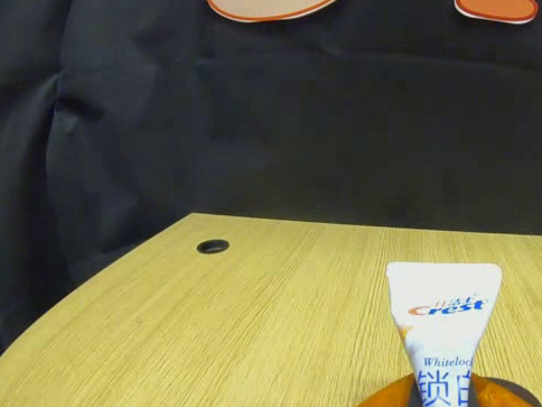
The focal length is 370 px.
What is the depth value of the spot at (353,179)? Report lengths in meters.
0.568 meters
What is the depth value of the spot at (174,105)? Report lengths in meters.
0.615 meters
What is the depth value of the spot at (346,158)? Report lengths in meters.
0.554 meters
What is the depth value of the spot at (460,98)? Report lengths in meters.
0.442 meters
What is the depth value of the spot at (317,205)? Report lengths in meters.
0.614 meters
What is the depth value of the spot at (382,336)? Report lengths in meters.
0.318 meters
